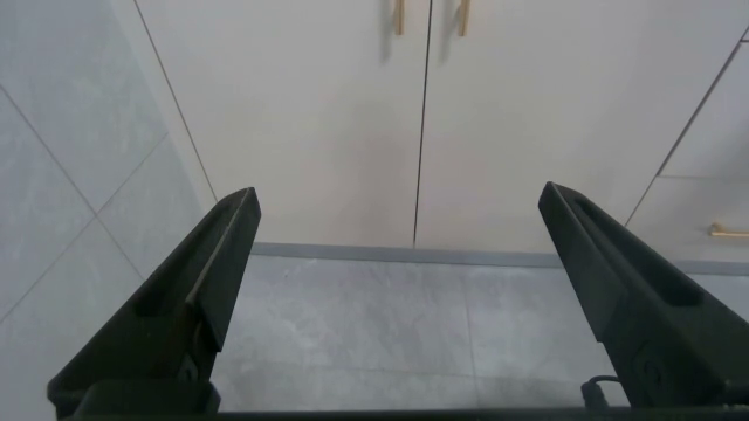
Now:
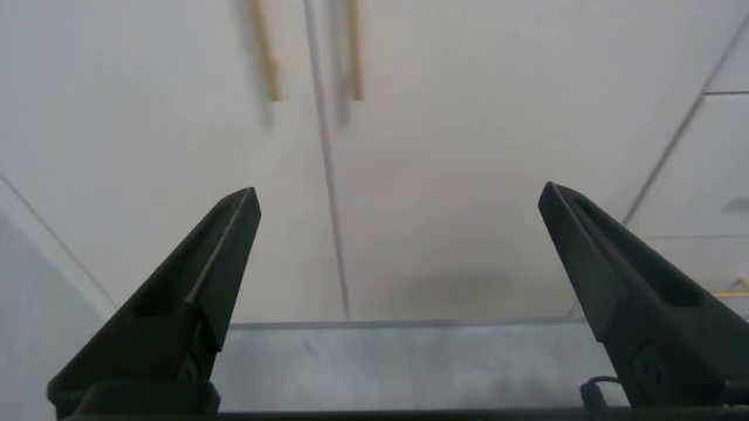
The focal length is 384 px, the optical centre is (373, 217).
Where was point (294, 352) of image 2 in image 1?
[360, 279]
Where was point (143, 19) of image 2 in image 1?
out of view
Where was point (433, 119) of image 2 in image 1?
[511, 62]
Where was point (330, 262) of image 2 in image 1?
[409, 188]
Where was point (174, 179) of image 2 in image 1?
[304, 105]
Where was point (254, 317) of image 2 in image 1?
[335, 240]
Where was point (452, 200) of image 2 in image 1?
[516, 133]
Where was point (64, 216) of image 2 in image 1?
[211, 135]
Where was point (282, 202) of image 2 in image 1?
[382, 130]
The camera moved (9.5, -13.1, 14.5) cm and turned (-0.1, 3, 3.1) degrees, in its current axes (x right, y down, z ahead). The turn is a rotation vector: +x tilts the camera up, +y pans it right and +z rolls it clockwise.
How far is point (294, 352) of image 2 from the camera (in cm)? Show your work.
Same point in image 1: (360, 279)
Lens distortion: small
With the camera's turn undone = (360, 279) rotated by (0.1, -3, -3.1) degrees = (343, 280)
Parallax in y = 280 - 352 = -72 px
Pixels from centre = 280 - 217 = 63 px
Depth = (focal length * move down - pixels from centre * move ahead) / parallax = (384 * (-13.1) - 63 * 14.5) / (-72) = (-5030.4 - 913.5) / (-72) = -5943.9 / (-72) = 82.6 cm
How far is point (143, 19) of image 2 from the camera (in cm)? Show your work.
Same point in image 1: out of view, so can't triangulate
Depth by eye ≈ 34.4 cm
